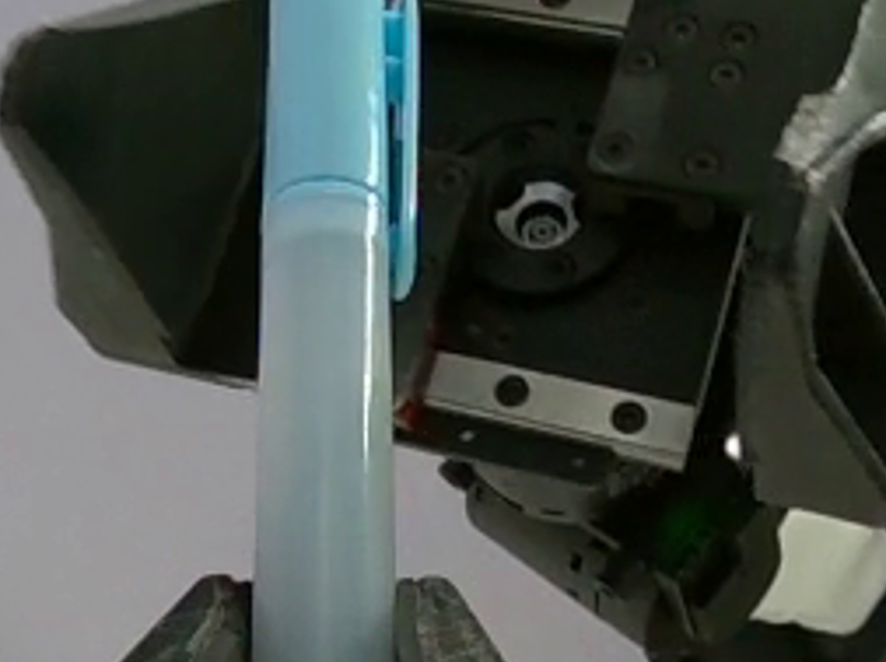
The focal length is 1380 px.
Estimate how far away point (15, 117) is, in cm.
16.8
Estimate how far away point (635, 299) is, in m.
0.244
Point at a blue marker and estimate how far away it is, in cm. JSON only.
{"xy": [341, 54], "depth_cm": 15.8}
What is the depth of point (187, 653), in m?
0.116
